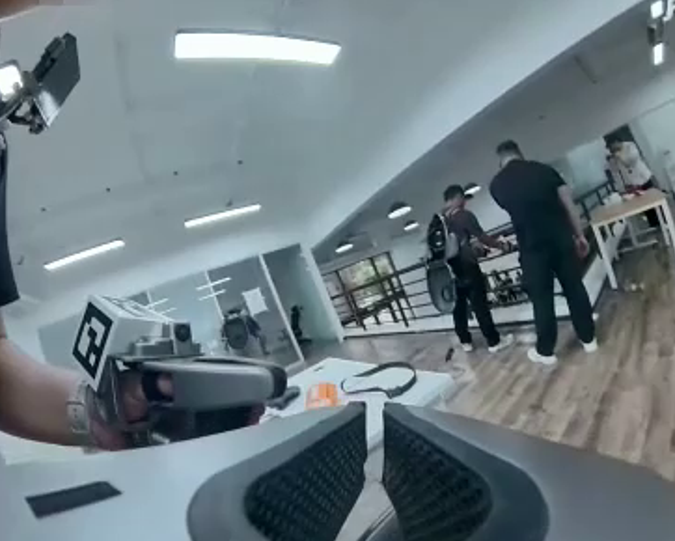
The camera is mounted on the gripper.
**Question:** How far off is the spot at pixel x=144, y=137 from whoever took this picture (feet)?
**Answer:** 9.5 feet

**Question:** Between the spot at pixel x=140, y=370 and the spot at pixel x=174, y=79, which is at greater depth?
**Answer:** the spot at pixel x=174, y=79

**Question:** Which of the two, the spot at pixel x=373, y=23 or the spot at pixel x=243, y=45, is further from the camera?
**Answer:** the spot at pixel x=373, y=23

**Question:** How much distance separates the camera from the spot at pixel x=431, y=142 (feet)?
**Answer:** 9.1 feet

